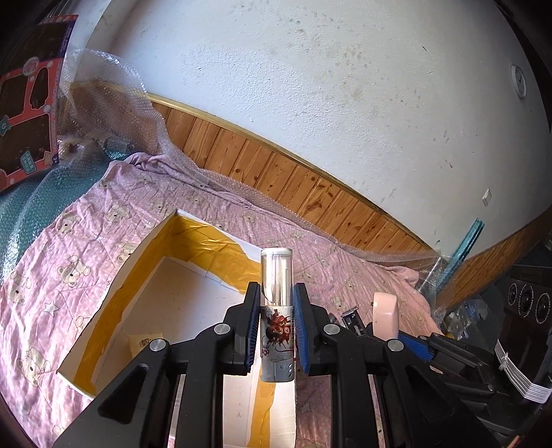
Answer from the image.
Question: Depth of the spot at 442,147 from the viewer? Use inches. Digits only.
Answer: 25.0

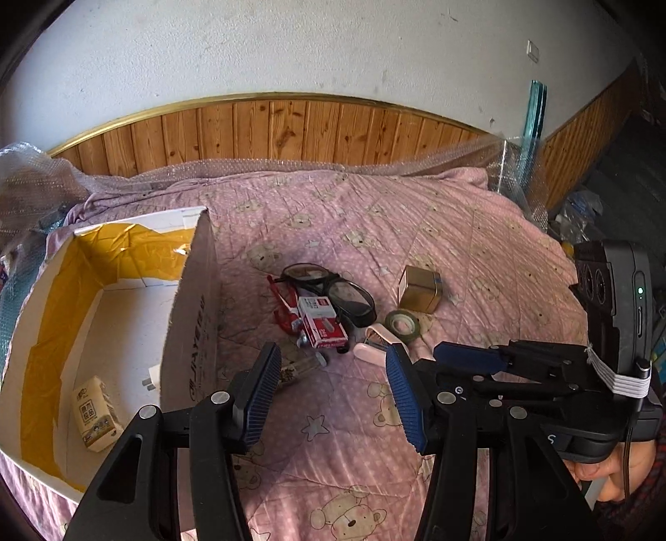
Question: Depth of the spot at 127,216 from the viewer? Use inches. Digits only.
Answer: 17.8

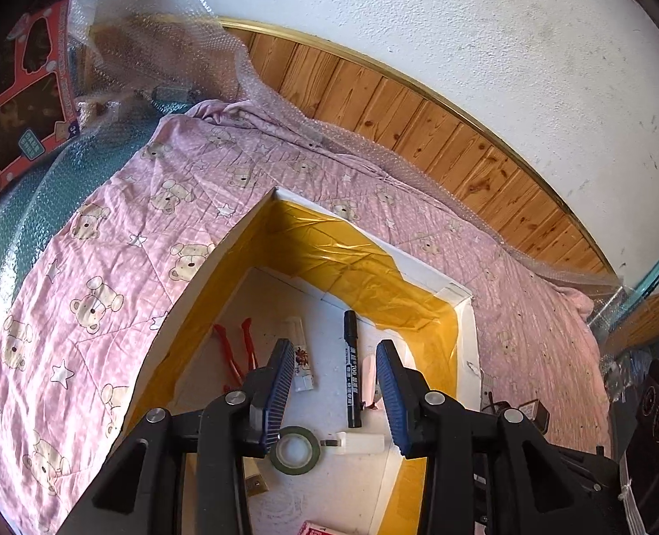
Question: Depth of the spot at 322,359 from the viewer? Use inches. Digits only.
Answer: 11.0

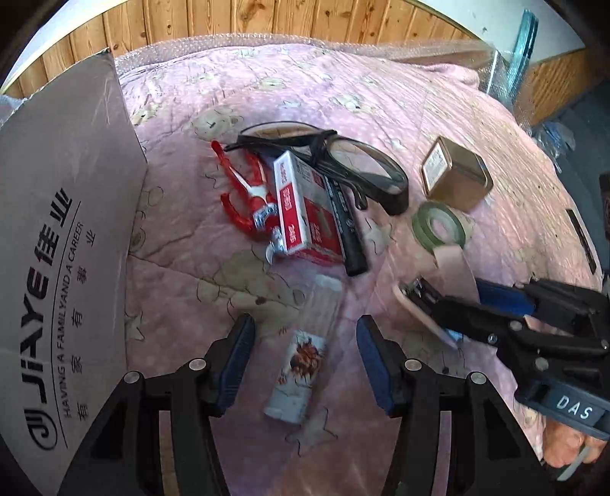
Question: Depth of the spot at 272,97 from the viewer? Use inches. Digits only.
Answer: 9.2

